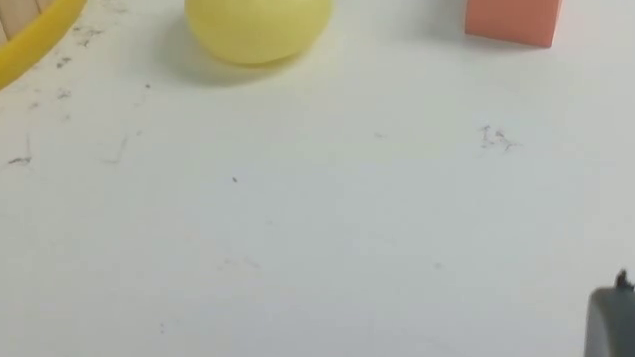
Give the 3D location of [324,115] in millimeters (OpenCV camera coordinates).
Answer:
(2, -22, 317)

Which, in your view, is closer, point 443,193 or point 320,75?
point 443,193

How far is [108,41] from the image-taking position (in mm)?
356

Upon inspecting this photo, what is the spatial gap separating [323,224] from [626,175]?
3.88 inches

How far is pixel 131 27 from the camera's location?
0.360m

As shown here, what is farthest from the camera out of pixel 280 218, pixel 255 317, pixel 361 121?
pixel 361 121

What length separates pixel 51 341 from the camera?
0.258 meters

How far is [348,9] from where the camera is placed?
36.0 cm

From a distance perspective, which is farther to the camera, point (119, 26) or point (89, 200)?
point (119, 26)

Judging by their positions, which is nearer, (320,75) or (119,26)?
(320,75)

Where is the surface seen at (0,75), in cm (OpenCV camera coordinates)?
(-11.5, -3.8, 33.5)

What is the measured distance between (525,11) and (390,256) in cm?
11.7

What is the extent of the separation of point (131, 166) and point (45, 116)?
0.044m

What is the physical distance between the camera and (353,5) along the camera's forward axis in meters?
0.362

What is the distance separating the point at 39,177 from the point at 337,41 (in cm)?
12.0

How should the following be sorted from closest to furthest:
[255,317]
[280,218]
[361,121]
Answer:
[255,317] < [280,218] < [361,121]

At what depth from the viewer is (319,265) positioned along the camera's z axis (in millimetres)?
270

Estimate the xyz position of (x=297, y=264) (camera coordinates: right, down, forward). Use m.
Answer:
(-0.006, 0.025, 0.271)

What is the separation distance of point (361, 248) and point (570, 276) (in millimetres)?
62

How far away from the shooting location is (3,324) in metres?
0.263

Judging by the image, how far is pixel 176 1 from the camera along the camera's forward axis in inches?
14.65

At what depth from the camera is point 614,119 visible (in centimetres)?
30.6

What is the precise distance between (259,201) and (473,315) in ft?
0.256
